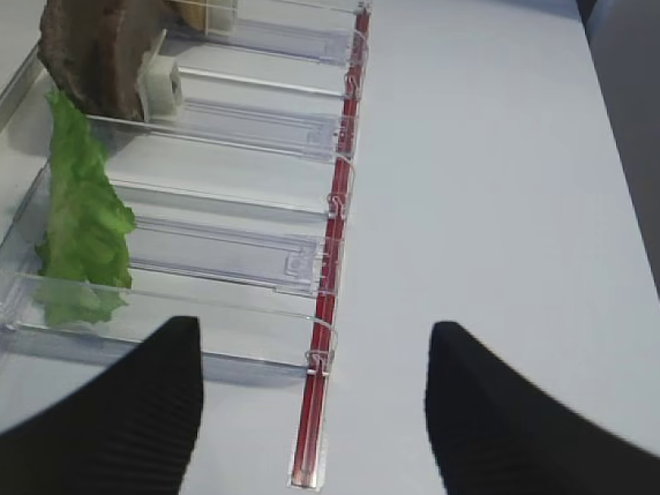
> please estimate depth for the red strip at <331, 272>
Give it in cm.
33.0cm.
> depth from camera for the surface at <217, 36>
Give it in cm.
45.4cm.
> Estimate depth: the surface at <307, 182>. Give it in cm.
37.2cm.
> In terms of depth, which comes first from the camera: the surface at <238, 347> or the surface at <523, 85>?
The surface at <238, 347>.
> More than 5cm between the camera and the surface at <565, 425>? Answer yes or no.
Yes.
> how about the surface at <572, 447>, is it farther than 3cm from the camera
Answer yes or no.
Yes.
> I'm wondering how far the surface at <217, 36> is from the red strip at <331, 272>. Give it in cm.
24.2cm.
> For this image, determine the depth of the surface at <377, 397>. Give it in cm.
29.9cm.
